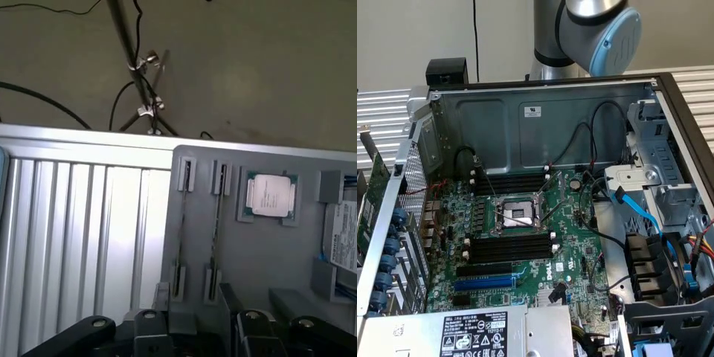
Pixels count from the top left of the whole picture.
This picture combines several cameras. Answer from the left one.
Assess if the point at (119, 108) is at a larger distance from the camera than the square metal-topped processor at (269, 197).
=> yep
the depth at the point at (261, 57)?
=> About 1.217 m.
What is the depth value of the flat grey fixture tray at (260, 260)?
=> About 0.313 m.
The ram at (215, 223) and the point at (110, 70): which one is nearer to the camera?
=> Going with the ram at (215, 223).
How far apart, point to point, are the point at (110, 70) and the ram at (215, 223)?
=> That's roughly 1.041 m.
